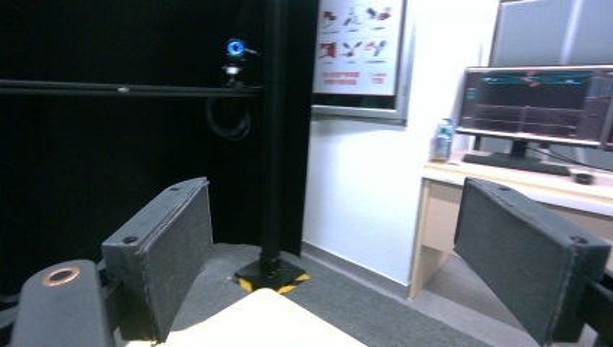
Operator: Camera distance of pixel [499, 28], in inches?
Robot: 71.0
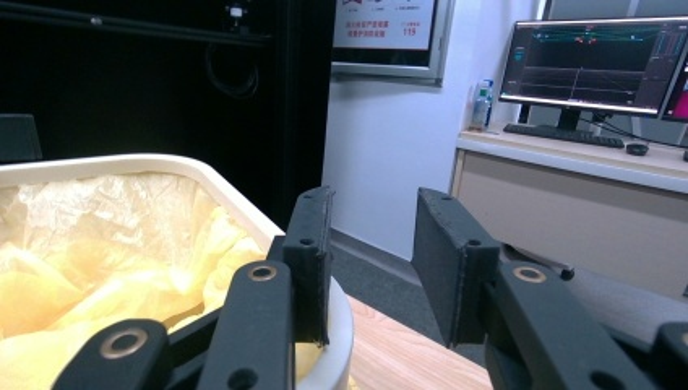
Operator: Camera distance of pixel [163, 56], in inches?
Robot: 49.4
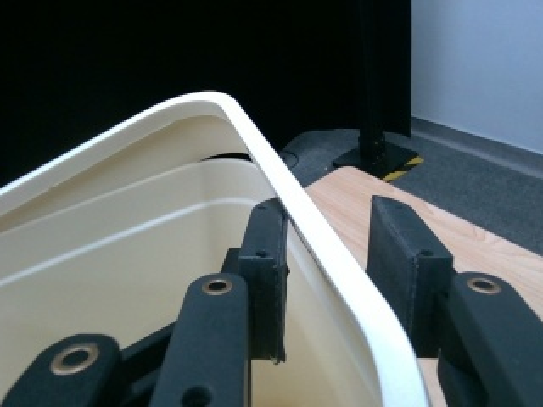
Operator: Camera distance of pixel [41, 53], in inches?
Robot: 42.7
